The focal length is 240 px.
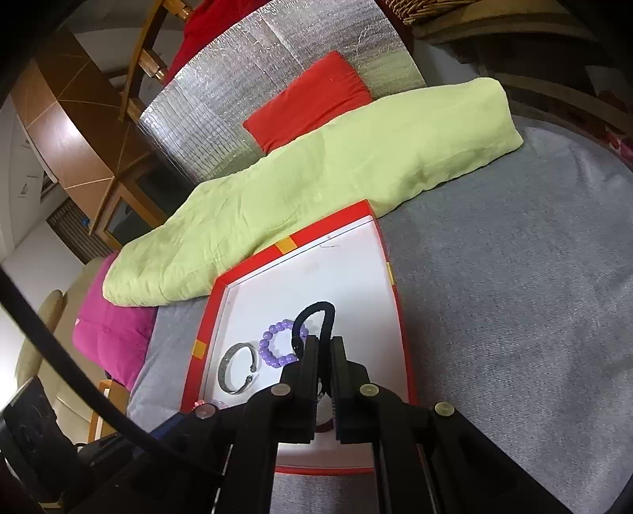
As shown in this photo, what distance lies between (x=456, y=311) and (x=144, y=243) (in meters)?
0.63

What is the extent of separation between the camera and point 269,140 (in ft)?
2.30

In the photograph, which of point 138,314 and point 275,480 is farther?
point 138,314

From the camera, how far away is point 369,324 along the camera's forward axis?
19.7 cm

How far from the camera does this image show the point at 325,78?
0.54 m

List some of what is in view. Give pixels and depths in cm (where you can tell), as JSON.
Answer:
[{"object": "silver bangle", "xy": [238, 368]}, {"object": "purple bead bracelet", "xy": [277, 348]}, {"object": "white floor", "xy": [352, 277], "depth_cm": 24.3}, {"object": "magenta cushion", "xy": [115, 328], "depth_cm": 44.6}]

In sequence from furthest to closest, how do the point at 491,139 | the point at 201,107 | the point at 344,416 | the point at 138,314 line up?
the point at 201,107 → the point at 138,314 → the point at 491,139 → the point at 344,416

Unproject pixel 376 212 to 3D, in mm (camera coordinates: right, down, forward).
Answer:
(66, -80, 280)

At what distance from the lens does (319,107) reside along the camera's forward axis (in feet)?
1.92

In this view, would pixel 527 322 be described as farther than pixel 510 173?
No

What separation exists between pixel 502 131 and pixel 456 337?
0.26 metres

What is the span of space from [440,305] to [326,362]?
111 millimetres

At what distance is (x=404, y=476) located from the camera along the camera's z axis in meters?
0.04

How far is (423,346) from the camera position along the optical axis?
16.5 centimetres

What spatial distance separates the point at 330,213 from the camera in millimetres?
297

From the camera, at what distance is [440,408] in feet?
0.22

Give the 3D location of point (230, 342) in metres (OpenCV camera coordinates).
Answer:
(-0.116, 0.083, 0.292)

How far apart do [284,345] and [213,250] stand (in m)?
0.20
